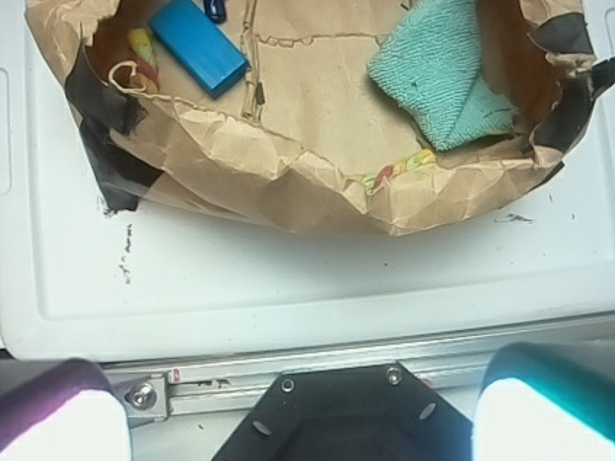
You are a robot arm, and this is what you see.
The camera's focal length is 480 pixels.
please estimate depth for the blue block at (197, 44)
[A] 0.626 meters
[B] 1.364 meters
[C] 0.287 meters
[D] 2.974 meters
[C]
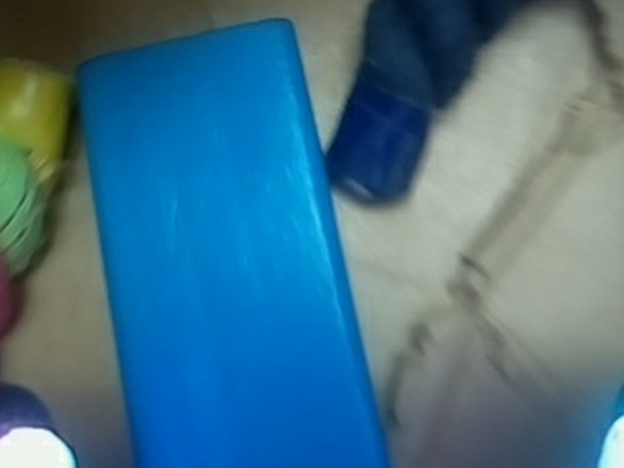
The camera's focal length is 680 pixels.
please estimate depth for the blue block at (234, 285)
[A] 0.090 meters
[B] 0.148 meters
[A]
